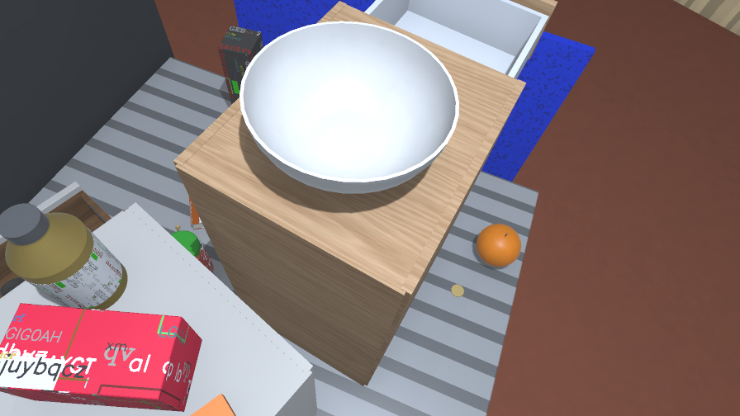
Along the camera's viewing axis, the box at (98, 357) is 14 in out.
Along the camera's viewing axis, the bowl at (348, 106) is 18 in out.
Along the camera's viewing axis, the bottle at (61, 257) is 14 in out.
